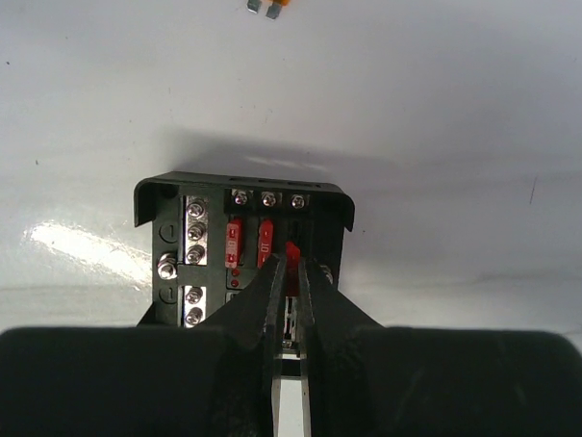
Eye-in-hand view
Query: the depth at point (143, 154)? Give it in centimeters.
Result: 17.9 cm
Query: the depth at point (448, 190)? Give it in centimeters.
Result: 18.2 cm
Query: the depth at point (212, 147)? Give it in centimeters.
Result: 17.8 cm
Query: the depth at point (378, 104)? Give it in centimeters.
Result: 17.4 cm
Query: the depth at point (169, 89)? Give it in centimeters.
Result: 17.3 cm
